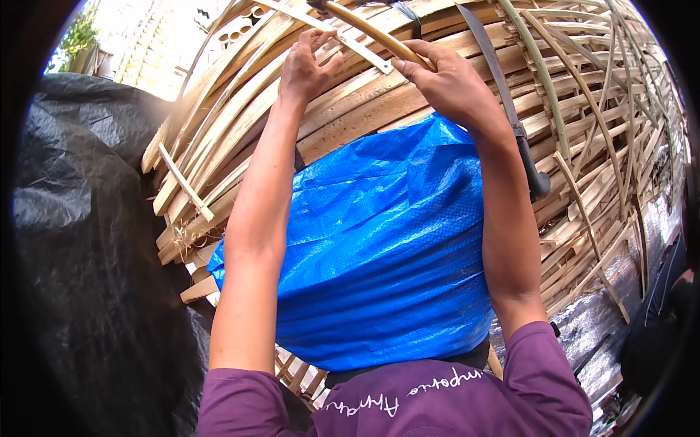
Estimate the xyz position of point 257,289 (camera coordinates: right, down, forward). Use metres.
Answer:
(-0.097, 0.072, 0.193)

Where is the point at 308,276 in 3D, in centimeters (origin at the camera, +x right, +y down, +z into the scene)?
(-7.0, 8.7, 30.1)

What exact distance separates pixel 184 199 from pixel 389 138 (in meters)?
0.502

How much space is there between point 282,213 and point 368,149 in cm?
17.3

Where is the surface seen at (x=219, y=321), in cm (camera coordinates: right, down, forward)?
(-13.3, 10.2, 16.7)

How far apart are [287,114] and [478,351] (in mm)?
569

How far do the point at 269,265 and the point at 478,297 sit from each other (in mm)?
300

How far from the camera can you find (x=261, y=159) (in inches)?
9.98

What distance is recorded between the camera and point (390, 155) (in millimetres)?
337

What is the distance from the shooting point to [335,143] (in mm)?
374

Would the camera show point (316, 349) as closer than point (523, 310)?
No

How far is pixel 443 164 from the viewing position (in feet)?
0.861

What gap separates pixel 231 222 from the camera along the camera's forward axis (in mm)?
219

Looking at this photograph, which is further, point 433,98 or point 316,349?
point 316,349

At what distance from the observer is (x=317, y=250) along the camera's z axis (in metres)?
0.363

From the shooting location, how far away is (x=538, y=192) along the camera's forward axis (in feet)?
0.946

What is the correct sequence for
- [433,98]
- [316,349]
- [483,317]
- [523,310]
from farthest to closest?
[316,349] → [483,317] → [523,310] → [433,98]

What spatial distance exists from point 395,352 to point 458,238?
23.2 cm

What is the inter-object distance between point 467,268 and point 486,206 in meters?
0.104

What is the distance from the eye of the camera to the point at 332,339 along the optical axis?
361 mm

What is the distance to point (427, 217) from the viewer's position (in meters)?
0.258

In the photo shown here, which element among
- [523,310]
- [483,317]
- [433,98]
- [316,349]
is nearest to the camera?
[433,98]
